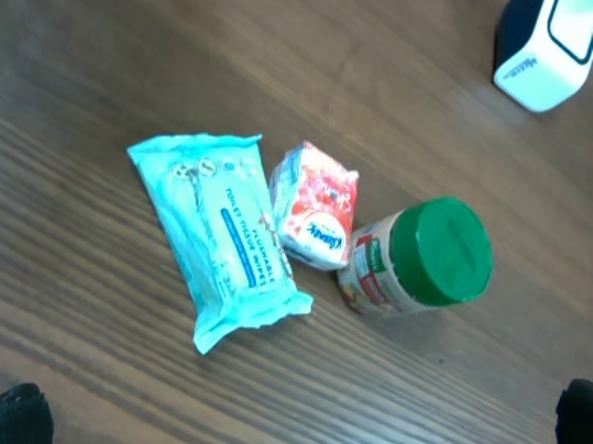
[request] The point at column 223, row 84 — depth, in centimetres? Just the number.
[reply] 34.7
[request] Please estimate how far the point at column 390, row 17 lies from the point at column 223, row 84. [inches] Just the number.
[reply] 8.2
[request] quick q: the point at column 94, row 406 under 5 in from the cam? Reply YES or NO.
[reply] NO.
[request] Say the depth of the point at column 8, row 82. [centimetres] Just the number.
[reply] 27.3
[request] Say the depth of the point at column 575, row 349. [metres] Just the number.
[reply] 0.474
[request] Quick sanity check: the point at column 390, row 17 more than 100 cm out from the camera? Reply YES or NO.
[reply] NO.
